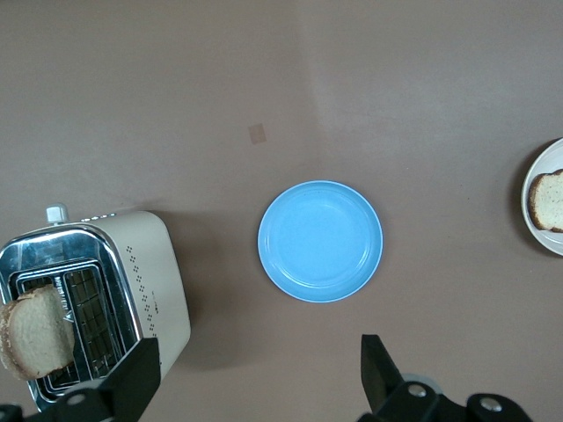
[request] Judging by the camera image, is 'the gripper is not to the right of the toaster' false or true?
A: false
B: true
[reply] A
[request] Taking leftward in the camera view as positive, is the sideways position of the toaster minus that of the gripper positive or negative?
A: positive
B: negative
[reply] A
